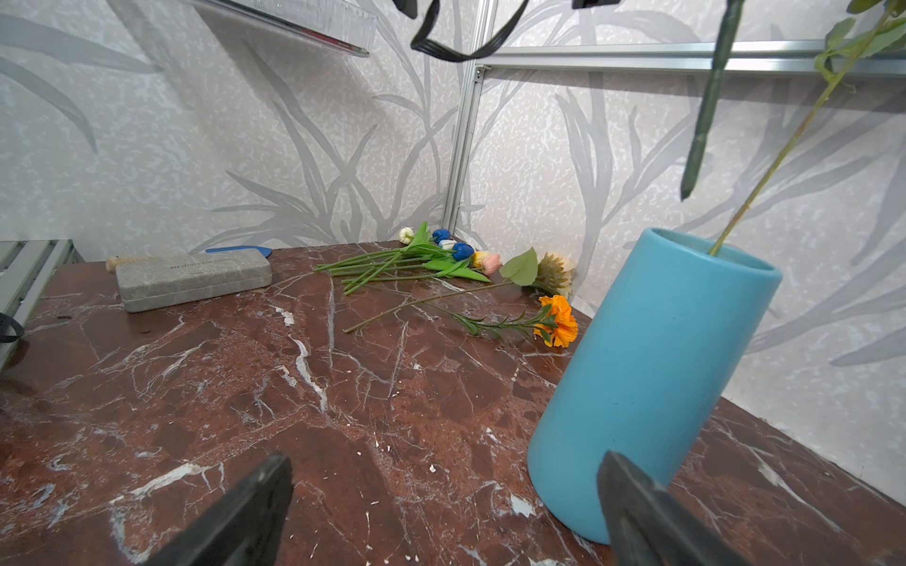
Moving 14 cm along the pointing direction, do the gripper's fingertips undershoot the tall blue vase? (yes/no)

No.

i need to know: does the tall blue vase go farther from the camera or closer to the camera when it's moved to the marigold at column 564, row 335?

farther

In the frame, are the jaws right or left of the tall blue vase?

left

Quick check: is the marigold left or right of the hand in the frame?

right

